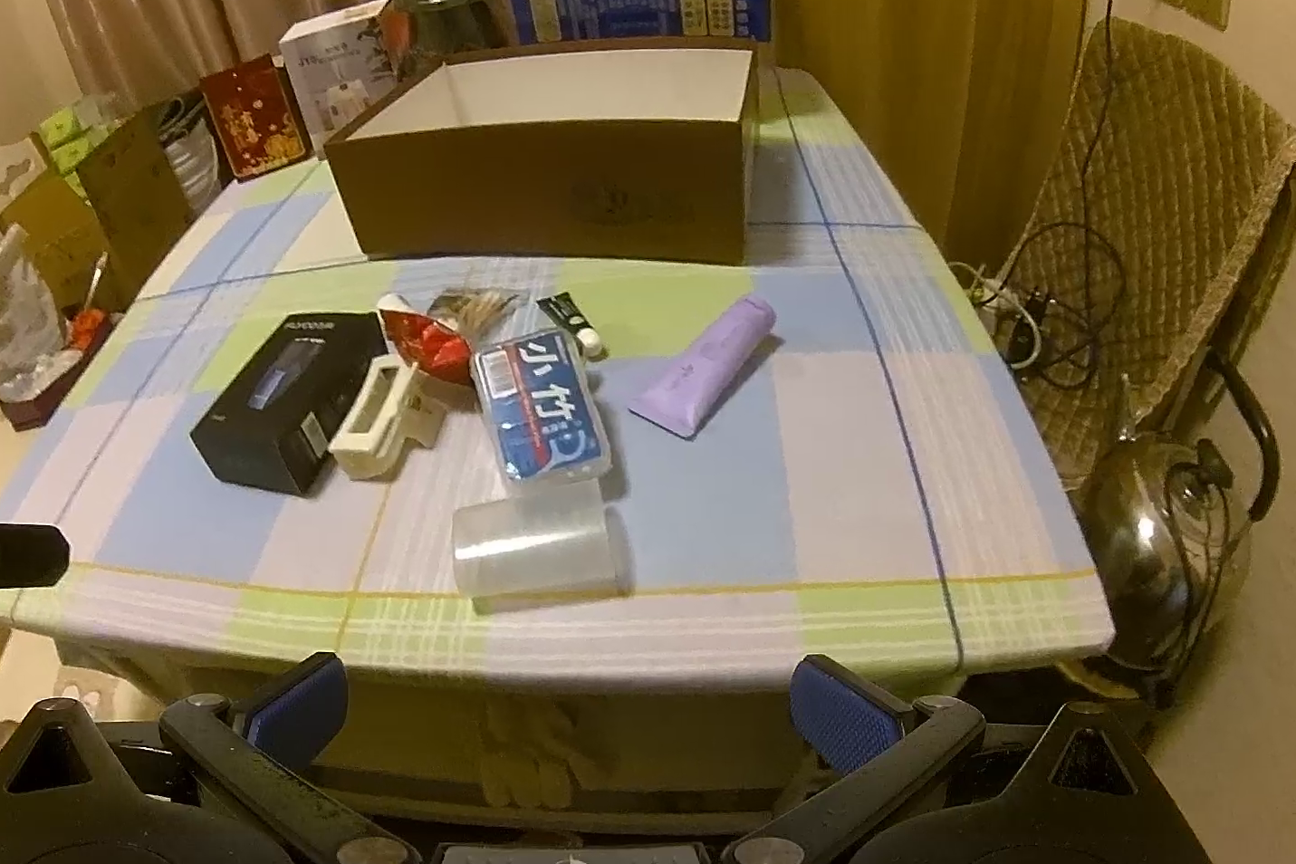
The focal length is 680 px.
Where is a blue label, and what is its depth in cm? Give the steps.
Location: (538, 408)
Opposite edges: (491, 418), (586, 392)
Size in pixels = sqrt((586 - 491)^2 + (418 - 392)^2) = 98 px
Physical size: about 5.0 cm
Depth = focal length * physical size / size in pixels = 680 * 5.0 / 98 = 34.7 cm
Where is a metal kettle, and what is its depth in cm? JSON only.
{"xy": [1147, 534], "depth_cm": 46.4}
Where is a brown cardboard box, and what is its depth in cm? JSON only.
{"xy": [583, 146], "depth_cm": 43.0}
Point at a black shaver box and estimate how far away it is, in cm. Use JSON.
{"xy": [266, 432], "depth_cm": 36.1}
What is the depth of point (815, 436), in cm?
35.9
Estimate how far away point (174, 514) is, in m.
0.392
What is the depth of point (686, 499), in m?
0.344
